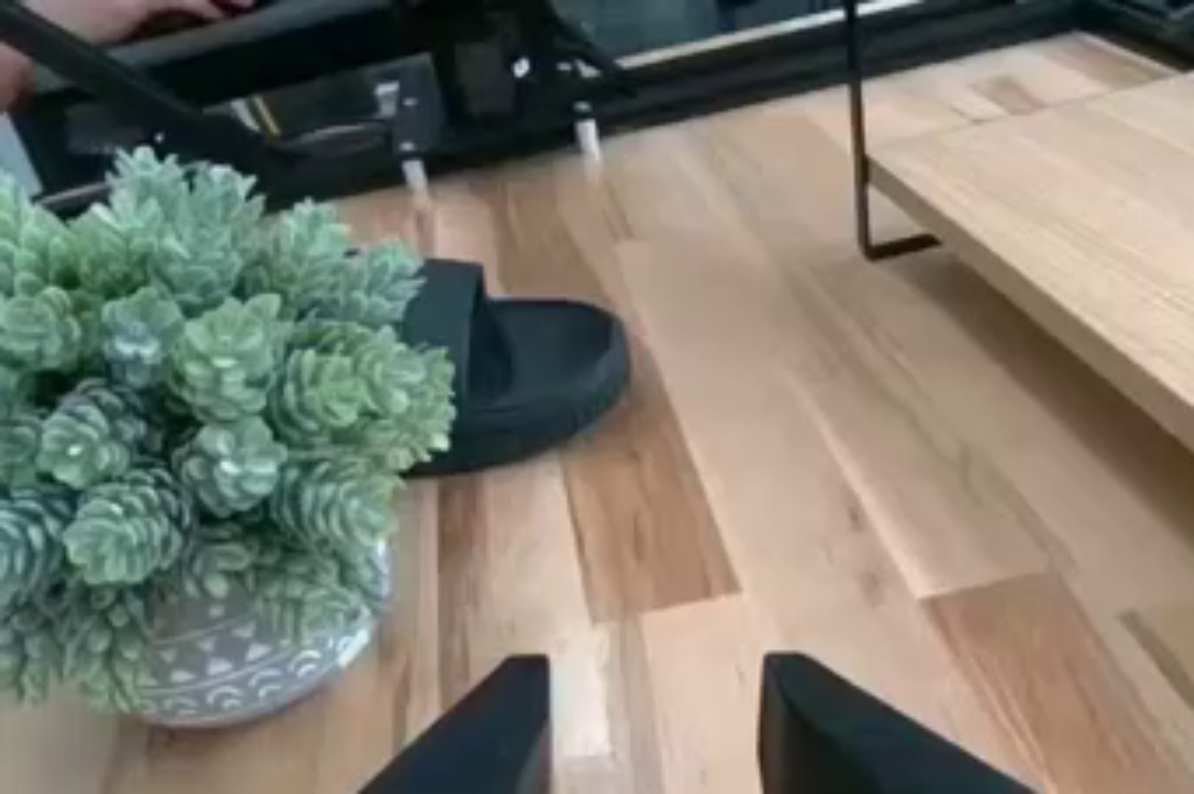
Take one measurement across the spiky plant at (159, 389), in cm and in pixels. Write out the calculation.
Real size: about 13.1 cm
Endpoints: (40, 694), (242, 180)
Apparent size = sqrt((242 - 40)^2 + (694 - 180)^2) = 552 px
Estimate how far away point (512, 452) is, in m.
0.399
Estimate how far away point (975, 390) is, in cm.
38.4
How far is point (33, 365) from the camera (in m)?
0.237
